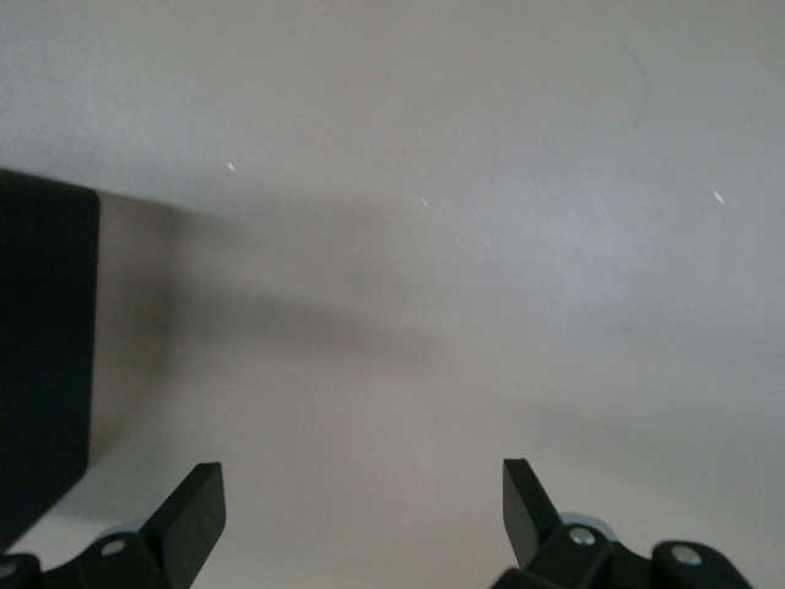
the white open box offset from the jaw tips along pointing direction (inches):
Not visible
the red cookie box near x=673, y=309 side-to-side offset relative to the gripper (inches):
Not found
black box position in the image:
x=43, y=344
